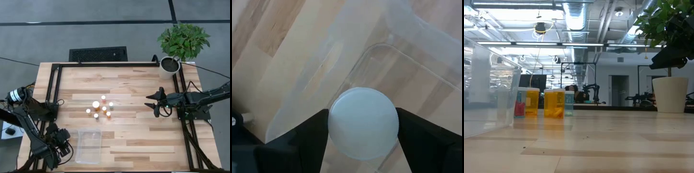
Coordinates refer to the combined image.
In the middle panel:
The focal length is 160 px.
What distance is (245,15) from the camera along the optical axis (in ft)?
0.682

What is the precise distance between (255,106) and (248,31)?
100 mm

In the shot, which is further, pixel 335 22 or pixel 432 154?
pixel 335 22

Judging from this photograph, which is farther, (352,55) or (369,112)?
(352,55)

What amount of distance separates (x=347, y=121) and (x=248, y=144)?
157 mm

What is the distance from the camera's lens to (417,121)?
0.080 meters

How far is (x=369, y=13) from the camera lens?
0.176m

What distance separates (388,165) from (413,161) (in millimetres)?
101

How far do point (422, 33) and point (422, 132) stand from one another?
0.129 meters

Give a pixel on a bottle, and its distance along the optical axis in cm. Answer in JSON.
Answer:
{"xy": [364, 122], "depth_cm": 9.5}

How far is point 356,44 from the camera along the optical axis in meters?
0.178

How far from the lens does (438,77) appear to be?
16.1 cm

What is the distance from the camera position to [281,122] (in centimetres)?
19.5

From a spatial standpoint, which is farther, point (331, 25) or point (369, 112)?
point (331, 25)

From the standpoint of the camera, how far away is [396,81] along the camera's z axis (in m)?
0.169

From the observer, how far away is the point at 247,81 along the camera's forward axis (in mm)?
206

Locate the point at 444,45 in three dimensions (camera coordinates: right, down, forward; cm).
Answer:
(10.1, -4.2, 16.0)

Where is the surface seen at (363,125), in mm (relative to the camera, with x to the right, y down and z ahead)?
(10, 24, 95)
